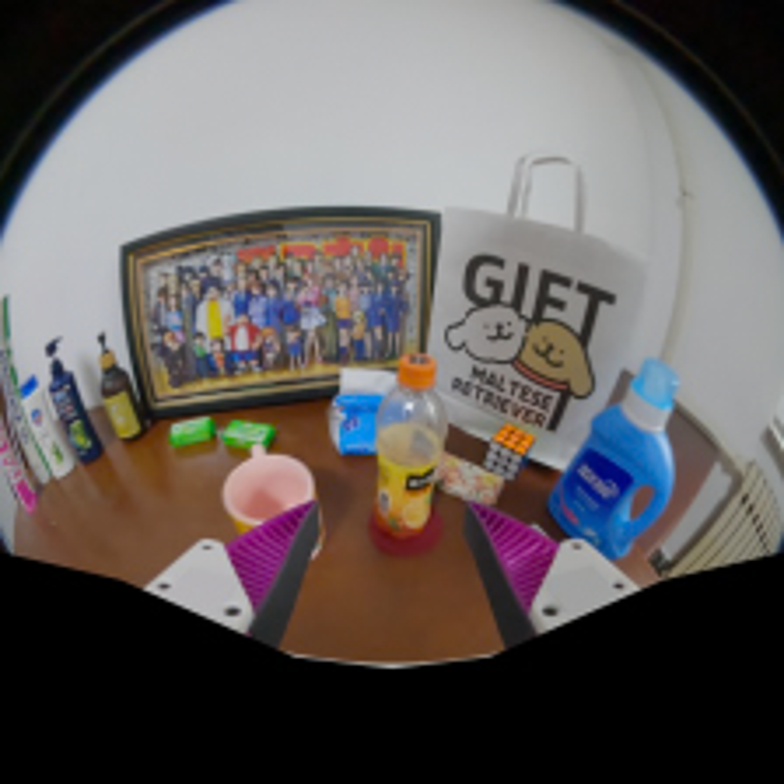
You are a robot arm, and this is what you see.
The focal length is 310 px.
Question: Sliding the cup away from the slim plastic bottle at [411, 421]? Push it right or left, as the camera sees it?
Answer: left

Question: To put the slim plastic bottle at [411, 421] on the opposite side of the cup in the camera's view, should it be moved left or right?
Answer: left

